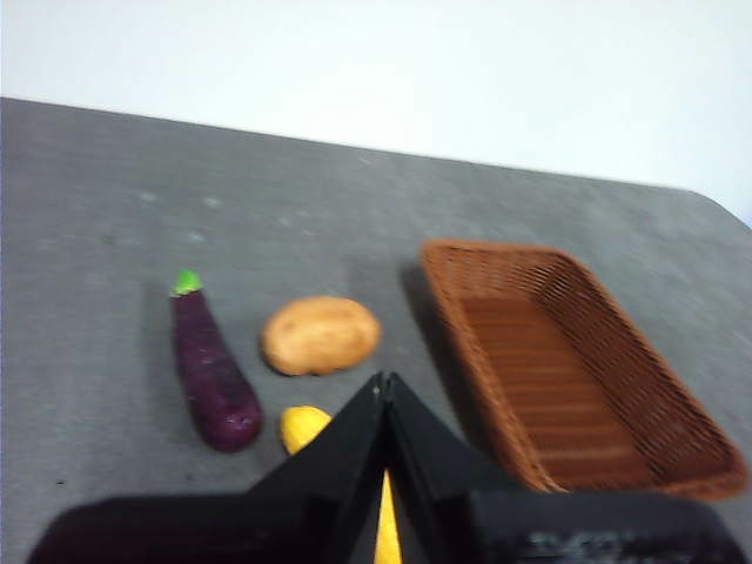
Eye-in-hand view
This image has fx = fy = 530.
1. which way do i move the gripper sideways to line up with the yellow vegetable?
left
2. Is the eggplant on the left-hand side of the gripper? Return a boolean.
True
